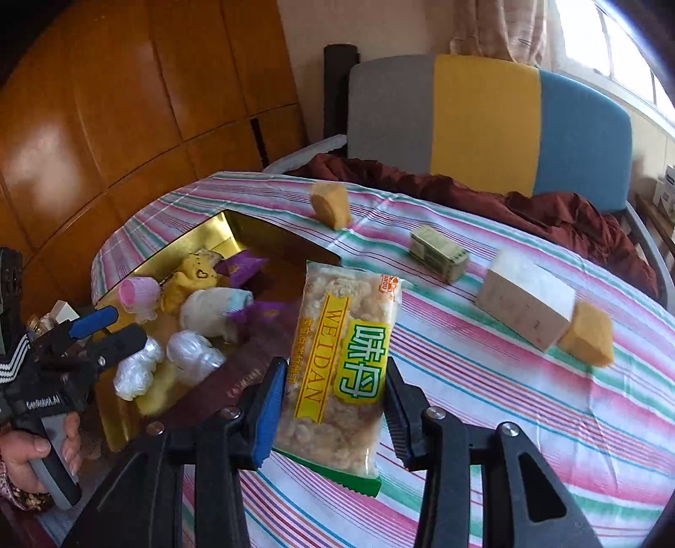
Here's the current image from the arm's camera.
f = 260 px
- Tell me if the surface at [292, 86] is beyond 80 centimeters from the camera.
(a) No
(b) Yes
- (b) Yes
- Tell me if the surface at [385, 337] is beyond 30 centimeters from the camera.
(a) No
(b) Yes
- (a) No
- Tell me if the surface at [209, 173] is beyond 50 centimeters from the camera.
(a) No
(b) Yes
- (b) Yes
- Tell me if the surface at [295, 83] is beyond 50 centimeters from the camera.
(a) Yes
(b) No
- (a) Yes
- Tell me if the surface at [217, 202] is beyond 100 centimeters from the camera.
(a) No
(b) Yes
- (a) No
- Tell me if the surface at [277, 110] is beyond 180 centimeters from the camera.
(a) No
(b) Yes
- (a) No
